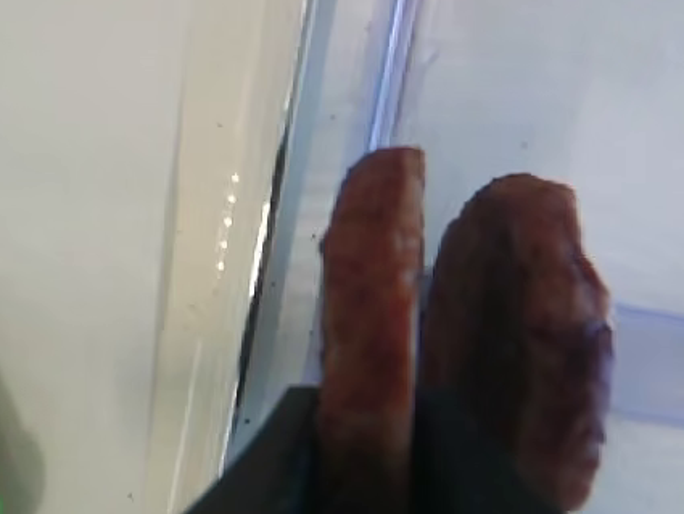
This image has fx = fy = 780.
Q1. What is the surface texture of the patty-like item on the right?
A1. Rough and uneven

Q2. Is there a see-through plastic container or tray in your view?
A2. Yes, a clear plastic container or tray is in view.

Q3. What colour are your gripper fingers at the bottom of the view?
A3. They are dark, close to black.

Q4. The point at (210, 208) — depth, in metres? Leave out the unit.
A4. 0.21

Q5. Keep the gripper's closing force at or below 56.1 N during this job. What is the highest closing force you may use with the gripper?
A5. The highest closing force you may use is 56.1 N.

